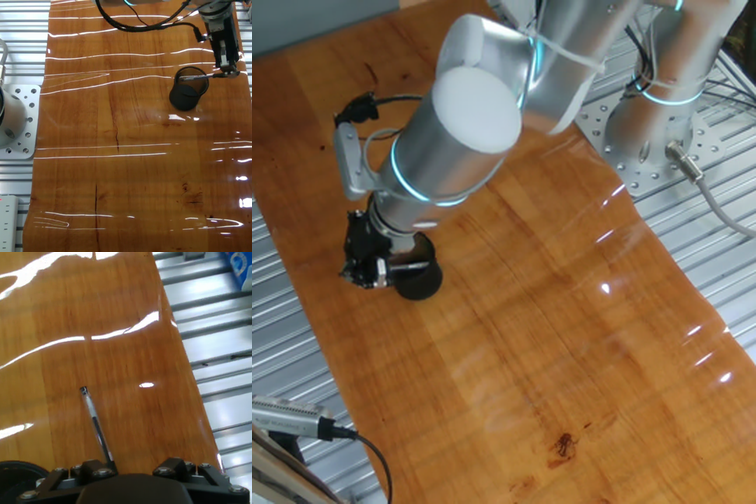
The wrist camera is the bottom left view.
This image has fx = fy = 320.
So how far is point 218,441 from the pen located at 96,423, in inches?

5.1 inches

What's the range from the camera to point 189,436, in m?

0.330 meters

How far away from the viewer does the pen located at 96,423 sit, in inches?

13.1 inches

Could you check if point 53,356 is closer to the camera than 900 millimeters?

Yes

